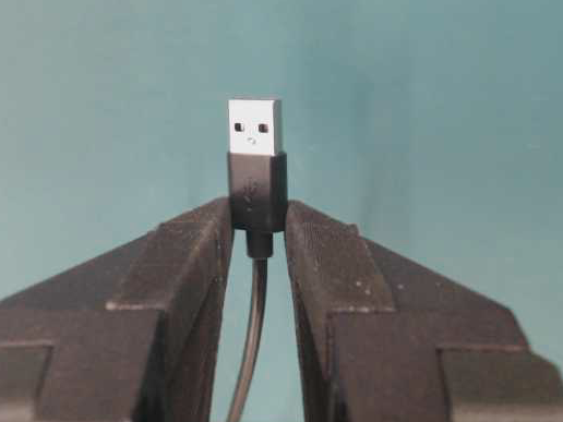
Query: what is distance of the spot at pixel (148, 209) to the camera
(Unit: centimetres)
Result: 22.9 centimetres from the camera.
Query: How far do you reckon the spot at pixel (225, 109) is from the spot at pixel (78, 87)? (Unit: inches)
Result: They're about 1.8 inches apart.
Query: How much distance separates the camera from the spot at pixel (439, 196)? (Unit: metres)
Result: 0.230 metres.
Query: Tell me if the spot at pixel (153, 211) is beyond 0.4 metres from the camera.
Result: no
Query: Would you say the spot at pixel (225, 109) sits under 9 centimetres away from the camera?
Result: no
